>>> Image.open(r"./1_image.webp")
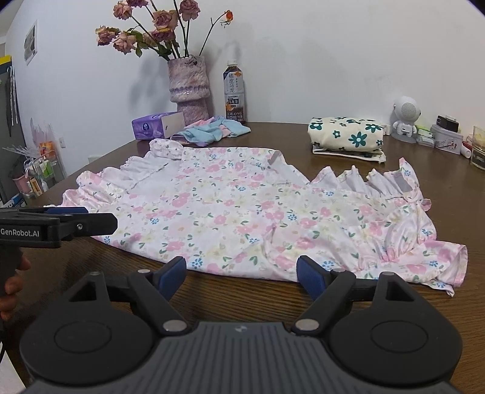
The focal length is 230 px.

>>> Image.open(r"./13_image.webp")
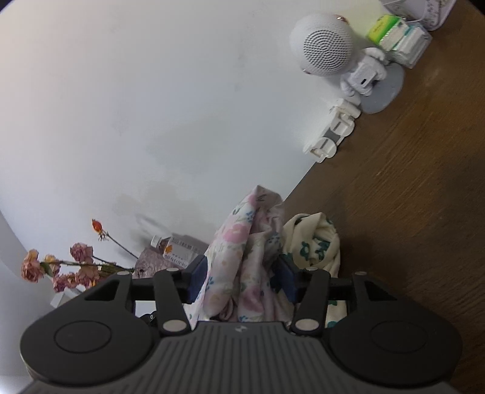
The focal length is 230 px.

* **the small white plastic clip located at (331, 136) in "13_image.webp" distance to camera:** 27.8 cm
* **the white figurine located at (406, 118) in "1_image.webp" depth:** 47.9 cm
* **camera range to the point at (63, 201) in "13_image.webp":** 62.3 cm
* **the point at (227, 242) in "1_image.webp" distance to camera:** 20.6 cm
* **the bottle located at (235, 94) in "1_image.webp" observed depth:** 63.6 cm
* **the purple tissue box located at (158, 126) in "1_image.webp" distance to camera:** 57.3 cm
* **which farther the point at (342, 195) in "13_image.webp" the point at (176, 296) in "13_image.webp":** the point at (342, 195) in "13_image.webp"
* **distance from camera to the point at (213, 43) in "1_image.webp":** 62.7 cm
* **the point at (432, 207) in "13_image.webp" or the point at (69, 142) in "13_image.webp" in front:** the point at (432, 207) in "13_image.webp"
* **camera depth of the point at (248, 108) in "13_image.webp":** 31.6 cm
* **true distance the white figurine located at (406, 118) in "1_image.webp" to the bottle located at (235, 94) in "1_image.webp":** 51.6 cm
